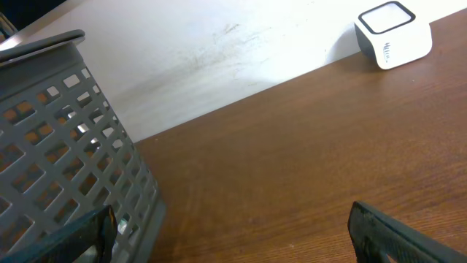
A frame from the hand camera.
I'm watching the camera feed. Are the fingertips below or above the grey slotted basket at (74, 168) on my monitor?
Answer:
The fingertips appear below the grey slotted basket at (74, 168) in the photo.
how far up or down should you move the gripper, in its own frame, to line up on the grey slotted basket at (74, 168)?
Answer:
The gripper should go 8.7 cm down.
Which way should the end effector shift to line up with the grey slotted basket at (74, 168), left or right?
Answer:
Left, judging by the image.
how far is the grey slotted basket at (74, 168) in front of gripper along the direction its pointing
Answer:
Close to 15.7 cm.
